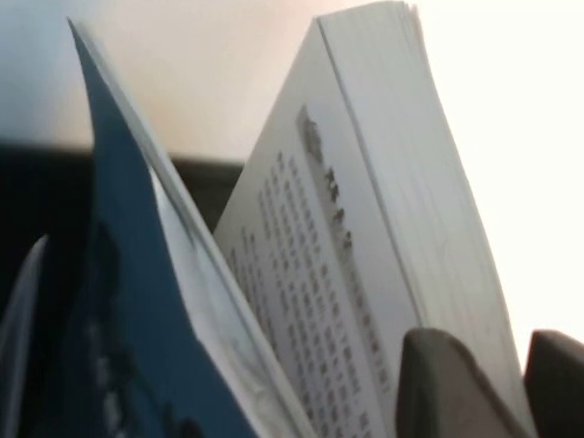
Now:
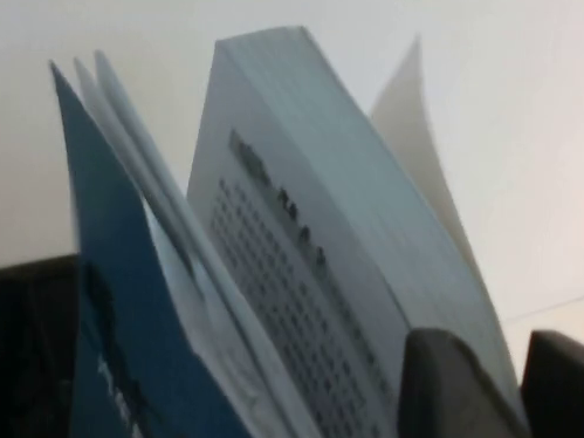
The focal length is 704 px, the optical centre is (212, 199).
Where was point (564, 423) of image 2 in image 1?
on the gripper
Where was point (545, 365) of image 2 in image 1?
on the gripper
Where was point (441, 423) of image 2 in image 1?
on the gripper
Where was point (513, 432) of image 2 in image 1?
on the gripper
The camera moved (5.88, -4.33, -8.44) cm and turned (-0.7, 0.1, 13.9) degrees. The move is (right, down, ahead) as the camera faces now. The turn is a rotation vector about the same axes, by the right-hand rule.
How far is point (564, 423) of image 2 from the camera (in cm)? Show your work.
In image 1: it moves with the camera, so can't triangulate
Depth ≈ 9.8 cm
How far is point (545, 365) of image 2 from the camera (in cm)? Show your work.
In image 1: it moves with the camera, so can't triangulate
Depth ≈ 10.3 cm
